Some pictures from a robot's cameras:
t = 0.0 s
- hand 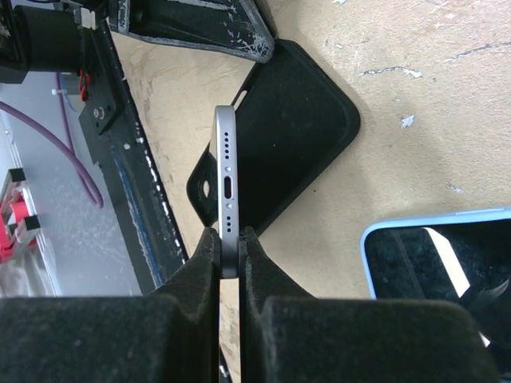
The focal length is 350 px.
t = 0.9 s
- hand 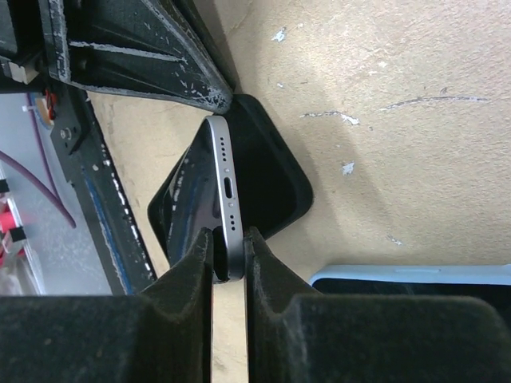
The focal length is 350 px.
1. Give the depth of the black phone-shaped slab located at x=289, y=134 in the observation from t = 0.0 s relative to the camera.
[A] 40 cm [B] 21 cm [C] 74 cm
[B]
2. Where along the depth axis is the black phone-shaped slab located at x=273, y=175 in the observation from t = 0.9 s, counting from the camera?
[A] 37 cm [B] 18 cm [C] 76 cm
[B]
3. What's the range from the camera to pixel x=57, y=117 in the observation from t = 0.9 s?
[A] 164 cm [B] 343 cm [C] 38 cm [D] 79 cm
[C]
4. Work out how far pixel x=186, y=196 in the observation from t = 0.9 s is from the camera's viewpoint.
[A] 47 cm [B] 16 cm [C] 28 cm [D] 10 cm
[B]
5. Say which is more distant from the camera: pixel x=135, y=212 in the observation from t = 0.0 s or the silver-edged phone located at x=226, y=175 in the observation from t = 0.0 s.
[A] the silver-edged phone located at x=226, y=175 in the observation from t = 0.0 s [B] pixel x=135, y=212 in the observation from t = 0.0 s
[B]
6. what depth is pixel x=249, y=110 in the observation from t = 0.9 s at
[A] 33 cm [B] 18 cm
[B]
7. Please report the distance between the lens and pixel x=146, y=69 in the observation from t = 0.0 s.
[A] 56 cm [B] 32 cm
[B]
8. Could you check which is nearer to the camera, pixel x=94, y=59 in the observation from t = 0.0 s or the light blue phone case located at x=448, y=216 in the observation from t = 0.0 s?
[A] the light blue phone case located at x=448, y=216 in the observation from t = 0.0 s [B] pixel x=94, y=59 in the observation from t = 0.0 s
[A]
